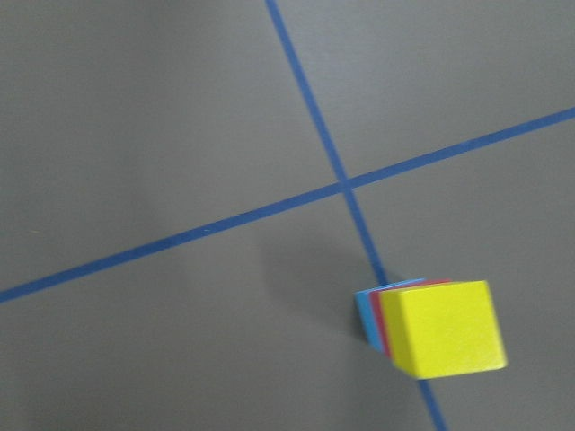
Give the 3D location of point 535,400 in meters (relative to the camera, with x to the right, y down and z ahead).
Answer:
(0.219, 0.162, 0.367)

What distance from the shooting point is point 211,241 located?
1.247ft

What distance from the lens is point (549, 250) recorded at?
15.26 inches

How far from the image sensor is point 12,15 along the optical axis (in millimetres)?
409

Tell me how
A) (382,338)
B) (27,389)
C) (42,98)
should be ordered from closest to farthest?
(382,338) → (27,389) → (42,98)

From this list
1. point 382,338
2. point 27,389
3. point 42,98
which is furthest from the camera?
point 42,98

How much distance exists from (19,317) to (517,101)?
1.663 feet

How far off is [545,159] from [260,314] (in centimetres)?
30.9

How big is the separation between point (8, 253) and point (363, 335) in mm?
326

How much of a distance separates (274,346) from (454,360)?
0.17m

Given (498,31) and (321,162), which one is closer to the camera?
(321,162)

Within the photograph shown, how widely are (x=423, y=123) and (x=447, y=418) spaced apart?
0.27 meters

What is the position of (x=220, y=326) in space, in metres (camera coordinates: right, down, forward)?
(-0.059, 0.097, 0.369)

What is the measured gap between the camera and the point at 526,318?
0.38 meters

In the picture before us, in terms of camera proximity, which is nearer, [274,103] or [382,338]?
[382,338]

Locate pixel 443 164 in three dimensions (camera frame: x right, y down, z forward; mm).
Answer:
(149, -50, 398)

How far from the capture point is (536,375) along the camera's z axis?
0.37 metres

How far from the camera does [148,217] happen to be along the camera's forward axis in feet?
1.25

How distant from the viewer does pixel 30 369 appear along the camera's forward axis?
359mm

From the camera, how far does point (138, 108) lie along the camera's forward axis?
398 mm

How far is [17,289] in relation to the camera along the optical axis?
0.37m

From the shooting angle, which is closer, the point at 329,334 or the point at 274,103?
the point at 329,334

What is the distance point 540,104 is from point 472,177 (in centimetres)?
10.5
